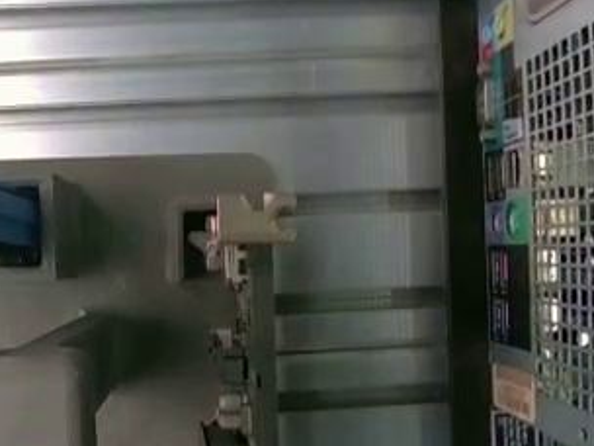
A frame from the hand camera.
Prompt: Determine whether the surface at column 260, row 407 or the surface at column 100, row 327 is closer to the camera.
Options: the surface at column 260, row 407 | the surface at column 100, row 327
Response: the surface at column 260, row 407

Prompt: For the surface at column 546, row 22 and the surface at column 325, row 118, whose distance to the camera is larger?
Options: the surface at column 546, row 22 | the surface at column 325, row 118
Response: the surface at column 325, row 118

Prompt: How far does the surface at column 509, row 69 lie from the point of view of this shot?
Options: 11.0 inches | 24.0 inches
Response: 11.0 inches

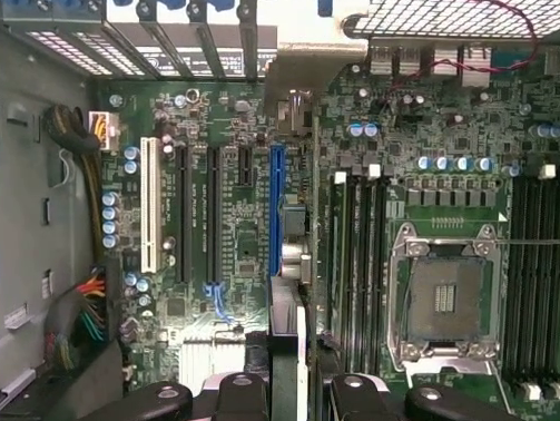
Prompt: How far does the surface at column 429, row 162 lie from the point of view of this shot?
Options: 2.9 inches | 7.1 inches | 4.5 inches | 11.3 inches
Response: 11.3 inches

